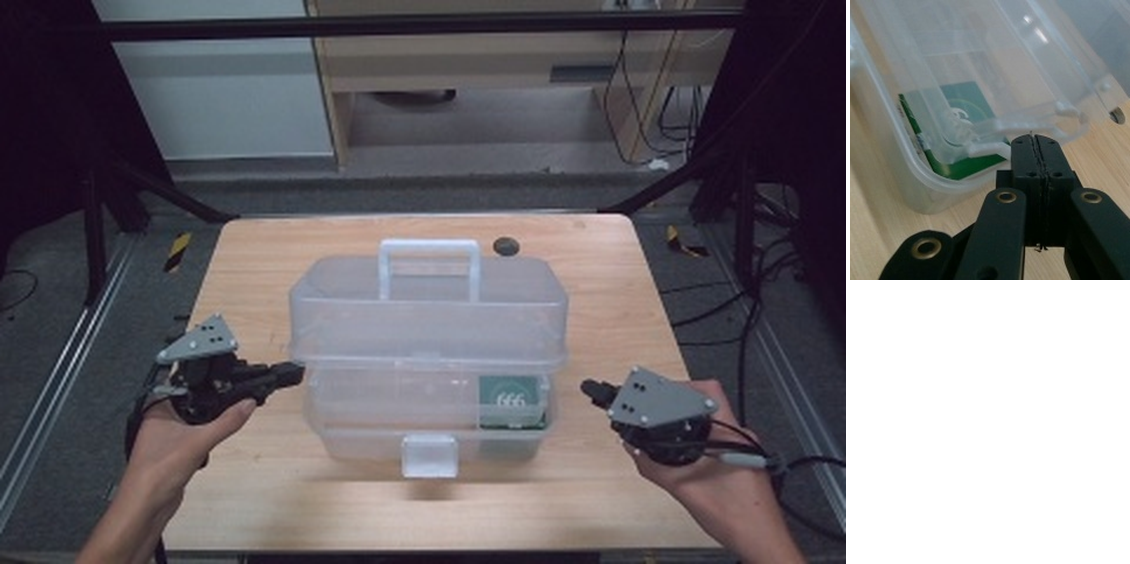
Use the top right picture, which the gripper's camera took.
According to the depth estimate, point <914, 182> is 21.4 cm from the camera.
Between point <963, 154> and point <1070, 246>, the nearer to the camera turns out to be point <1070, 246>.
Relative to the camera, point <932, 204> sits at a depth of 22.3 cm.
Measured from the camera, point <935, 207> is 23.3 cm away.
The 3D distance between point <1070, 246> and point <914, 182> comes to 16.5 cm.
